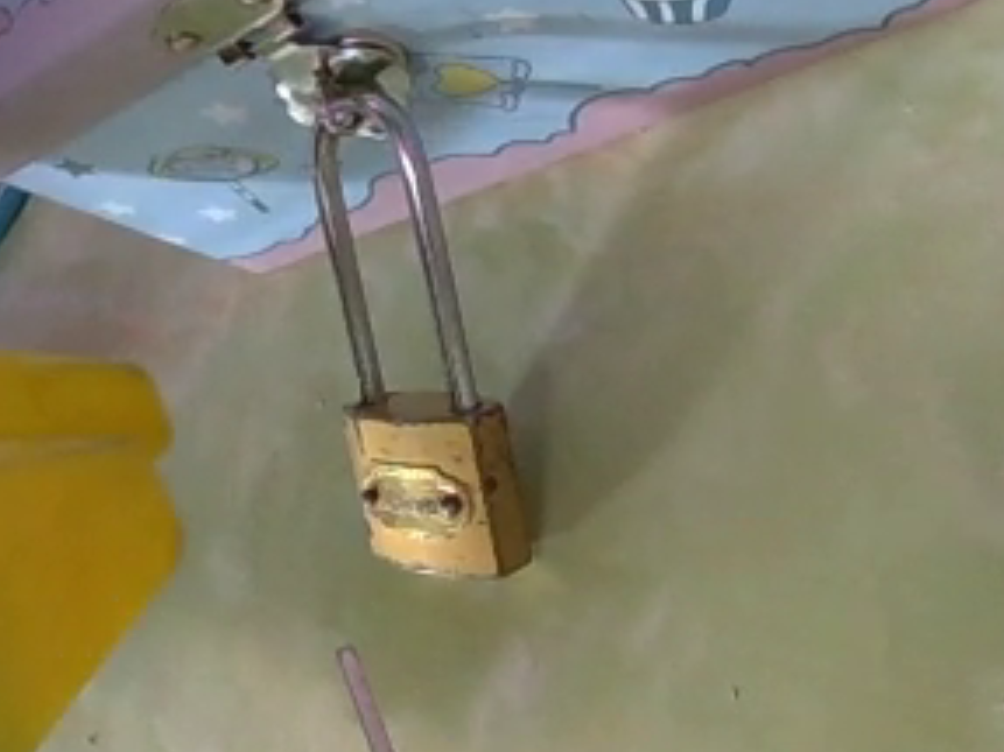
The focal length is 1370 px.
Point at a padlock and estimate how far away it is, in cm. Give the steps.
Pixel: (435, 463)
Edges: (357, 53), (455, 576)
Span in pixels = sqrt((455 - 357)^2 + (576 - 53)^2) = 532 px
Real span: about 7.7 cm
Distance = focal length * real span / span in pixels = 1370 * 7.7 / 532 = 19.8 cm
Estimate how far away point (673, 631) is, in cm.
19.1
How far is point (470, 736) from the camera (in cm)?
21.5
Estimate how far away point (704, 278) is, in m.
0.198
